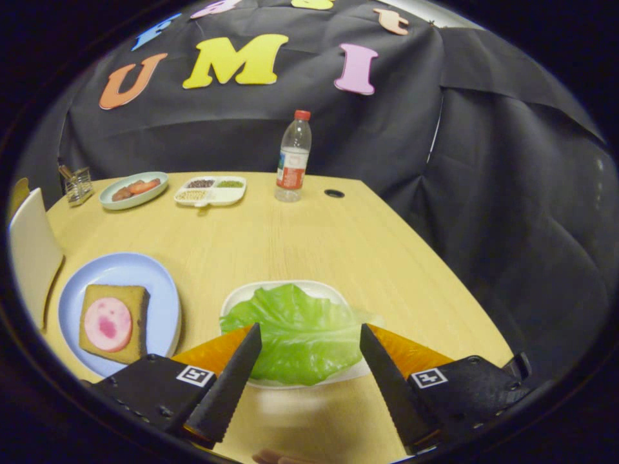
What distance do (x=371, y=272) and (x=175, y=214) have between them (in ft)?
1.302

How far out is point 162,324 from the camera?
0.495 feet

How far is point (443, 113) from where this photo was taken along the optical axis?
1.977ft

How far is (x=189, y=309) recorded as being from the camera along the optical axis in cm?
19.2

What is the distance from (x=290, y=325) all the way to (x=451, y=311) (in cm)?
23.3

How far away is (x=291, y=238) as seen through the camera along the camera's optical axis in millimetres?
351

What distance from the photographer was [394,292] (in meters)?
0.260

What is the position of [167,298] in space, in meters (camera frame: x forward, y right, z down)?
(0.181, -0.162, 0.083)

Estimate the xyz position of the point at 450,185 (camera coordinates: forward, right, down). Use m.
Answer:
(0.674, 0.561, -0.218)

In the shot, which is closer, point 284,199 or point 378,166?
point 284,199

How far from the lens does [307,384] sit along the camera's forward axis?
0.406 feet

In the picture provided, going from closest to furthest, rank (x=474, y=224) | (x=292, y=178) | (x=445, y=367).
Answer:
(x=445, y=367) < (x=292, y=178) < (x=474, y=224)

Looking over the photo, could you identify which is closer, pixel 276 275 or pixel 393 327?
pixel 393 327

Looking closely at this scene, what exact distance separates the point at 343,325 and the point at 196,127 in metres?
0.808

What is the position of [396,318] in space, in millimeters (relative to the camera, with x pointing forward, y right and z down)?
(218, 106, 122)

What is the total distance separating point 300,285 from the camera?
0.246 meters

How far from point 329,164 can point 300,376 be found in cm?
81.3

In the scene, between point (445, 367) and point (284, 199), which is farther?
point (284, 199)

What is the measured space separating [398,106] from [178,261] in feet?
3.072

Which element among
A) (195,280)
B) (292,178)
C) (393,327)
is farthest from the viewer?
(292,178)

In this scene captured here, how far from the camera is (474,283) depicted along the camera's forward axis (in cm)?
58.0

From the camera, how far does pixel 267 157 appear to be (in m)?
0.724

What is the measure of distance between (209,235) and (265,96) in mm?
615
